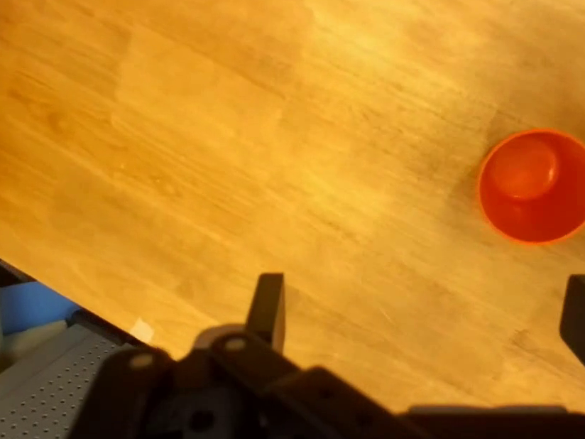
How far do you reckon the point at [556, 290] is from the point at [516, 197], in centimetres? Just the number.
8.9
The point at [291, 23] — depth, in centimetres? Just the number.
43.8
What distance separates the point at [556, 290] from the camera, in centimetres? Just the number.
42.2
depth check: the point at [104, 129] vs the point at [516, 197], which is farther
point at [104, 129]
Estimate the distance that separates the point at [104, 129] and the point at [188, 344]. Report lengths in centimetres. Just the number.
23.4
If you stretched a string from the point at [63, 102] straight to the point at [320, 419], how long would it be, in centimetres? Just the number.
52.3
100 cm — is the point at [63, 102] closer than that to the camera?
yes
